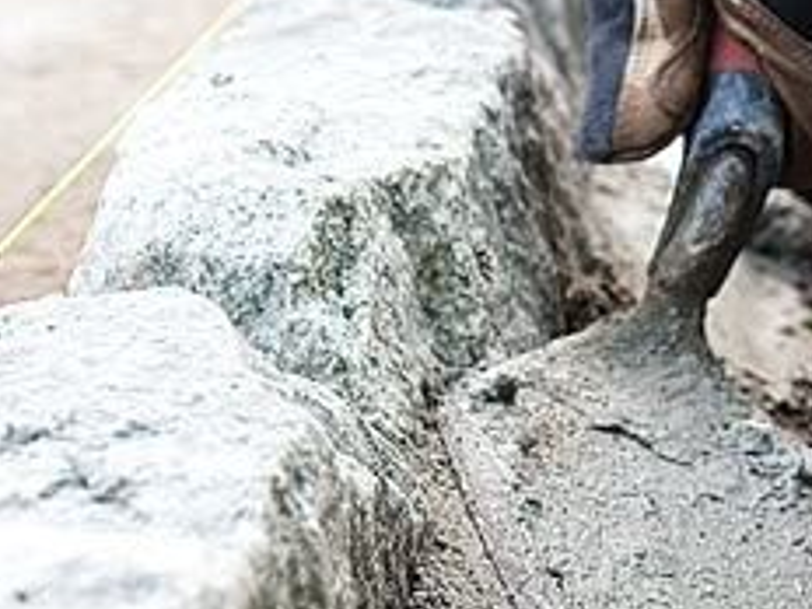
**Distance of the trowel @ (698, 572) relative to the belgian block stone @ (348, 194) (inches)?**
My estimate is 5.9 in.

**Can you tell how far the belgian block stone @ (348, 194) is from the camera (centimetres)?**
Approximately 102.4 cm.

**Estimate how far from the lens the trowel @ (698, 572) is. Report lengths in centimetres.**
I'd say 101.9 cm.

